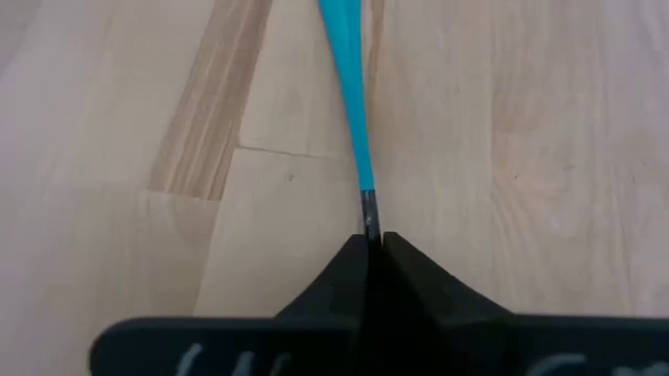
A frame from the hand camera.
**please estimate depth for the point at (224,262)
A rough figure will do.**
10 cm.

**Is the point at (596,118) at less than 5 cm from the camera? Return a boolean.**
False

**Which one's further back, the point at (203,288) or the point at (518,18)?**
The point at (518,18).

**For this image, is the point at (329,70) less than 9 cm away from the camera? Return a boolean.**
False

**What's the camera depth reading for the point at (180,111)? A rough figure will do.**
12 cm.

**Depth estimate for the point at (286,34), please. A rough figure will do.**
13 cm.

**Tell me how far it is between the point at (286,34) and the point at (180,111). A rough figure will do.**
5 cm.

